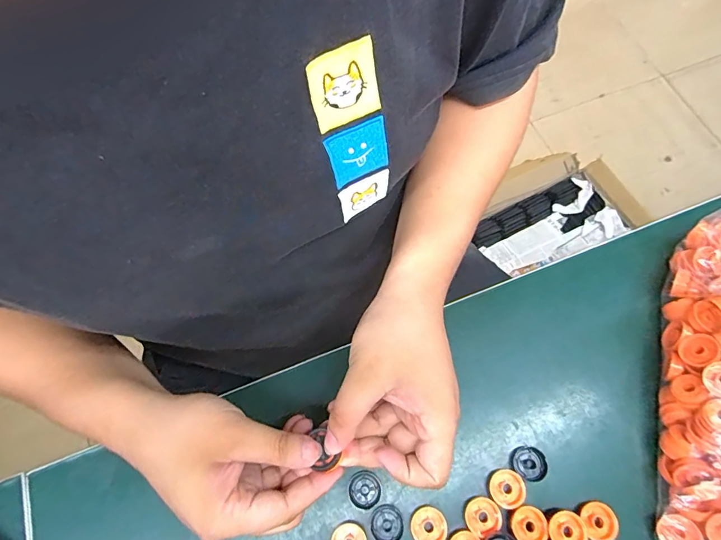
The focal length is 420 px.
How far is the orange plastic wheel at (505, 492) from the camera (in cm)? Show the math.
Edges: (507, 468), (507, 510)
True span ~ 3.1 cm
Span in pixels = 510 - 468 = 42 px
Distance = focal length * true span / span in pixels = 420 * 3.1 / 42 = 31.0 cm
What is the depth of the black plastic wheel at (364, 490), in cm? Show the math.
Edges: (364, 470), (364, 510)
True span ~ 3.0 cm
Span in pixels = 510 - 470 = 40 px
Distance = focal length * true span / span in pixels = 420 * 3.0 / 40 = 31.5 cm
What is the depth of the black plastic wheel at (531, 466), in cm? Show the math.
Edges: (509, 463), (547, 463)
True span ~ 2.9 cm
Span in pixels = 547 - 509 = 38 px
Distance = focal length * true span / span in pixels = 420 * 2.9 / 38 = 32.1 cm
